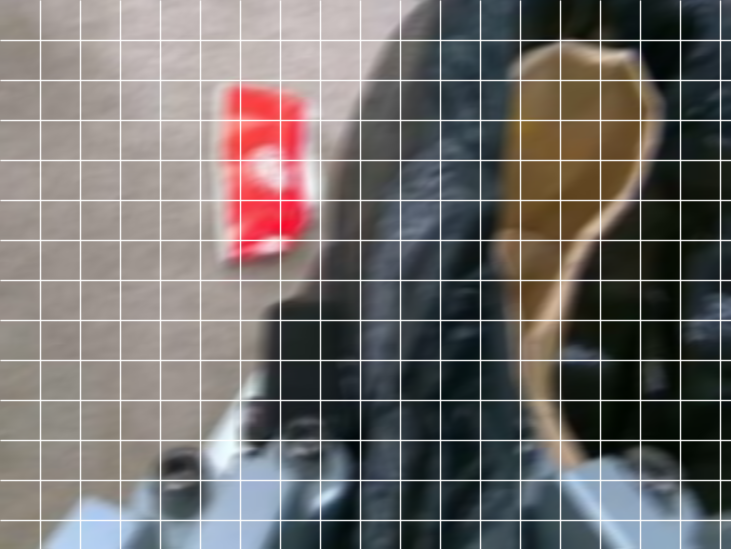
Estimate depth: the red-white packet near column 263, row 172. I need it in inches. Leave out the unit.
23.8
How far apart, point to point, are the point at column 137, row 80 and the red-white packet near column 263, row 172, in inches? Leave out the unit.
5.9
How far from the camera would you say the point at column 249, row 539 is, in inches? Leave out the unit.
2.8
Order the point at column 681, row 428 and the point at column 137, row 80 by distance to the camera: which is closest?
point at column 681, row 428
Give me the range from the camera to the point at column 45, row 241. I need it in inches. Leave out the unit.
19.5
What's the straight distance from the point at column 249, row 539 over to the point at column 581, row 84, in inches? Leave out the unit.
5.1
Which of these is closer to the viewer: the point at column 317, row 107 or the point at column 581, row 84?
point at column 581, row 84
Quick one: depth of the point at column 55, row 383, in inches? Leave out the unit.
17.8
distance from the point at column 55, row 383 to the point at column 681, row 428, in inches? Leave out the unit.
16.1
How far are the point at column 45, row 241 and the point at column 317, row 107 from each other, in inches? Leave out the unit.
13.2
